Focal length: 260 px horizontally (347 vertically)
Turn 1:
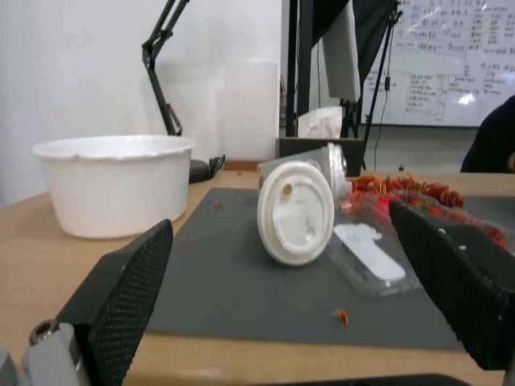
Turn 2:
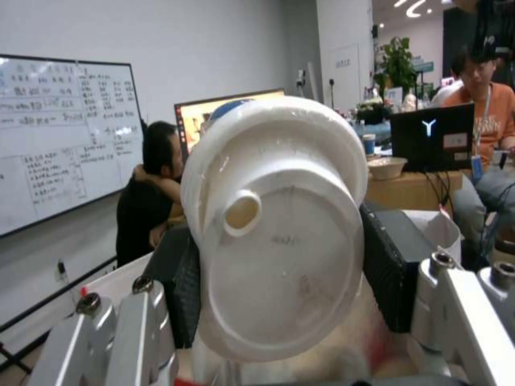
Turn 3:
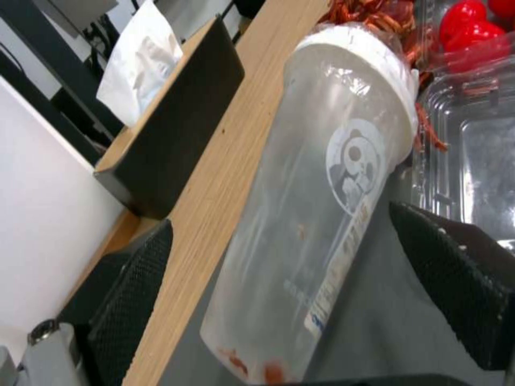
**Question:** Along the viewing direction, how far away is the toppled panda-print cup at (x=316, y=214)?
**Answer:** Depth: 0.129 m.

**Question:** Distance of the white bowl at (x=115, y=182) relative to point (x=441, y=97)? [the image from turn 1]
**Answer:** Estimated: 2.828 m.

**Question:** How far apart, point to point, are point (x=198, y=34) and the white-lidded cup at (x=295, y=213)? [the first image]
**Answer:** About 0.623 m.

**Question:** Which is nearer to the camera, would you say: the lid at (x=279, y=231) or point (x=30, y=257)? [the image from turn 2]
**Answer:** The nearer one is the lid at (x=279, y=231).

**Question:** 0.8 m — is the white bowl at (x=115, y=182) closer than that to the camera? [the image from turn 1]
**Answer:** Yes

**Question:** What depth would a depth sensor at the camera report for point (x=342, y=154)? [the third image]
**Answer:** Depth: 0.132 m.

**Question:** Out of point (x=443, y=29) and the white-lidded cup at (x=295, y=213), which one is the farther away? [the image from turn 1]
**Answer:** Point (x=443, y=29) sits farther back.

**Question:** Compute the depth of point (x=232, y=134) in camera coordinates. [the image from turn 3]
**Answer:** Depth: 0.362 m.

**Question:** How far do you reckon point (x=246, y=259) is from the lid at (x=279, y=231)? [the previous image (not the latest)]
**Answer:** About 0.015 m, straight-line.

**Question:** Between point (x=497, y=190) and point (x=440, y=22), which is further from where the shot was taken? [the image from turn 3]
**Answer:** Point (x=440, y=22) is the more distant one.

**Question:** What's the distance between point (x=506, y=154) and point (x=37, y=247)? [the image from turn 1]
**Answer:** About 2.099 m apart.

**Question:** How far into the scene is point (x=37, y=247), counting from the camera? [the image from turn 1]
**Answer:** 0.343 m or so.

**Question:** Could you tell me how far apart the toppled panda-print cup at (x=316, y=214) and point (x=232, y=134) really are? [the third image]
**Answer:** About 0.251 m.

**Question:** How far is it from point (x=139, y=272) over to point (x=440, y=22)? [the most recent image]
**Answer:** About 0.262 m apart.

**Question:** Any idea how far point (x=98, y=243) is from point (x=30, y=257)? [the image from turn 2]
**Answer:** That's roughly 0.496 m.

